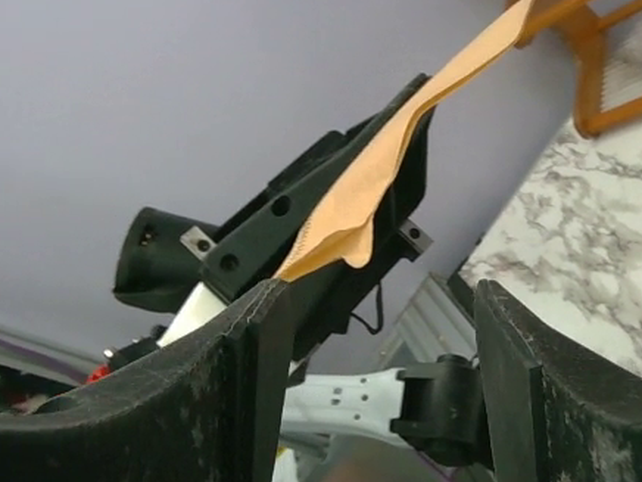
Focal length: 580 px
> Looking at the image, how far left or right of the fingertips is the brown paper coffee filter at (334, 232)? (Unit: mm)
15 millimeters to the left
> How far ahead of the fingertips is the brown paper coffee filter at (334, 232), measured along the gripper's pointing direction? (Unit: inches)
approx. 1.2 inches
